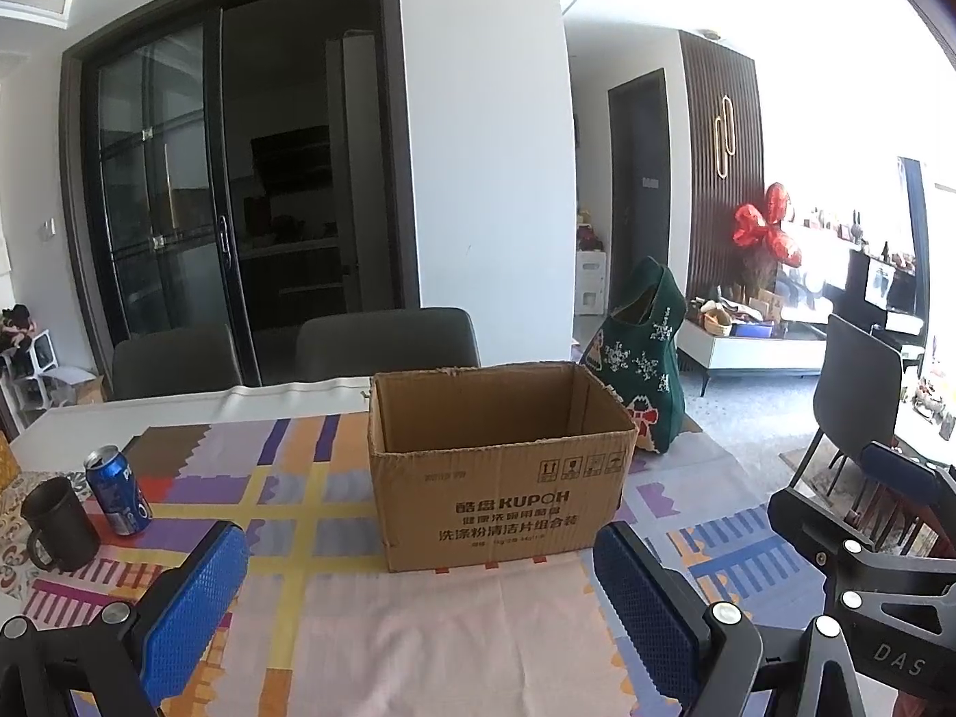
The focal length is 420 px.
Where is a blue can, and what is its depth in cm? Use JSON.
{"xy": [115, 487], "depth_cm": 40.1}
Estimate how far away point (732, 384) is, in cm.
223.2
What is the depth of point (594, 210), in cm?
337.1
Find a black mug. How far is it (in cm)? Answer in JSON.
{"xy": [73, 531], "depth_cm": 36.9}
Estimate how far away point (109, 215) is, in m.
1.375
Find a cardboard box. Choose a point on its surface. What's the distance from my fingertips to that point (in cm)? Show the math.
Where the fingertips would meet: pixel (419, 514), depth ~ 13.1 cm
Cardboard box: pixel (502, 463), depth ~ 32.9 cm
Ahead = object depth - fingertip depth = 32.9 - 13.1 = 19.8 cm
Right of the fingertips ~ 6.6 cm
Down from the fingertips ~ 1.2 cm
Distance = sqrt(ahead**2 + right**2 + down**2) = sqrt(19.8**2 + 6.6**2 + 1.2**2) = 20.9 cm
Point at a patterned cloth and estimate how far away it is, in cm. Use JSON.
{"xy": [350, 692], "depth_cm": 27.9}
